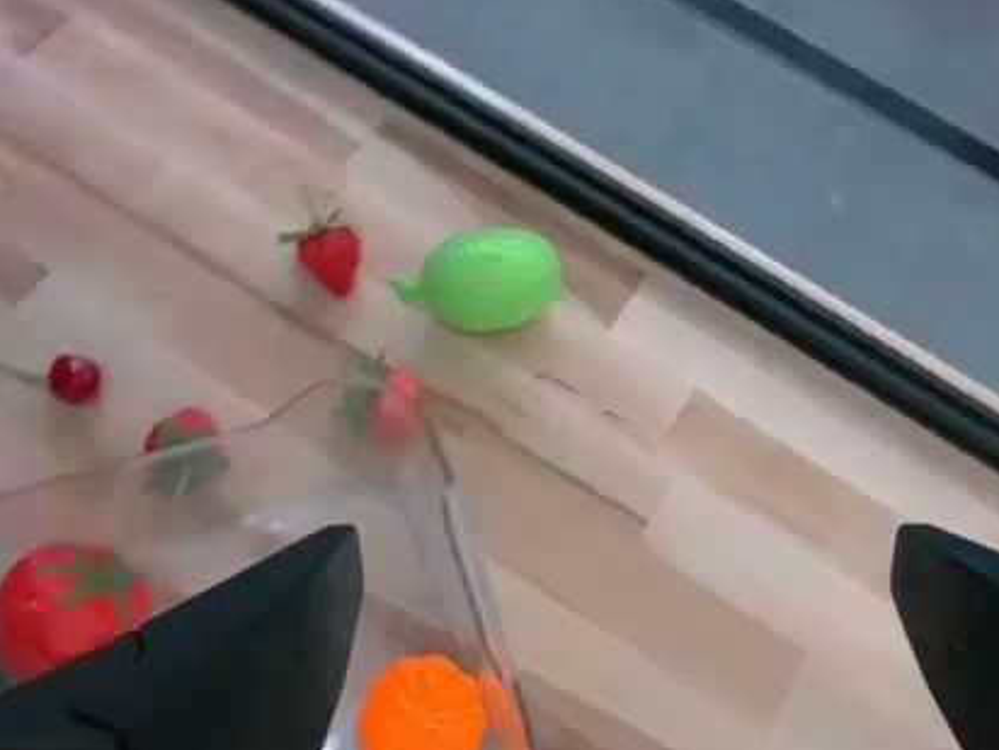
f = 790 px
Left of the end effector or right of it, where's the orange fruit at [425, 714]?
left
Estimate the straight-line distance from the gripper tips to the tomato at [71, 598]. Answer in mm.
about 278 millimeters
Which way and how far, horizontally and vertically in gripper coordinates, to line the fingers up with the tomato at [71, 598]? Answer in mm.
201 millimeters left / 109 millimeters down
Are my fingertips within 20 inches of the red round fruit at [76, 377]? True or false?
true
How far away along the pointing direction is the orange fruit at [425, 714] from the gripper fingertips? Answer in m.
about 0.158 meters
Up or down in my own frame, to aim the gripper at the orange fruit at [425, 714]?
down
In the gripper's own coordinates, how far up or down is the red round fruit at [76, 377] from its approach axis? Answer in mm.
48 millimeters down
